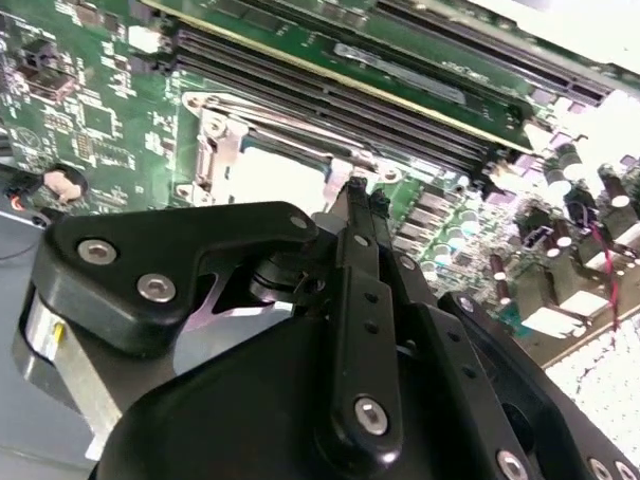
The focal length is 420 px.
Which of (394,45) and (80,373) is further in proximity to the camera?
(394,45)

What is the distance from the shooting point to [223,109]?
18.0cm

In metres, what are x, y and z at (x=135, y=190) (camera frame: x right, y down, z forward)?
(-0.101, -0.027, 0.231)

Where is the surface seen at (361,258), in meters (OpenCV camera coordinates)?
(0.011, 0.005, 0.111)

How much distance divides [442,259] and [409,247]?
0.02 meters

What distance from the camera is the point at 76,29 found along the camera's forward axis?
17.0 cm

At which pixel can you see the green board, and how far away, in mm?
[84,105], 196 mm

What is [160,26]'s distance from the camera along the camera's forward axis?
151mm

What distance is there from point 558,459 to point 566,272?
0.14m

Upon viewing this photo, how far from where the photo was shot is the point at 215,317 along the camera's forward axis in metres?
0.10

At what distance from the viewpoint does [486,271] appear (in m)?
0.23

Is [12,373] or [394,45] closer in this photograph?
[394,45]

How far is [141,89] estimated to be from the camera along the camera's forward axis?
0.18 meters

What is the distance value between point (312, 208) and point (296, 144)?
0.04 meters

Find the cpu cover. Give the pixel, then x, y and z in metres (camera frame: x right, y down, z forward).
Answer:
[305,145], at (-0.006, -0.042, 0.184)

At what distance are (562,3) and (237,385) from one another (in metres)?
0.09

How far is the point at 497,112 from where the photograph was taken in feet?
0.49

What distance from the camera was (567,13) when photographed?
7.7 centimetres

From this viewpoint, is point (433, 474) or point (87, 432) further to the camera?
point (87, 432)
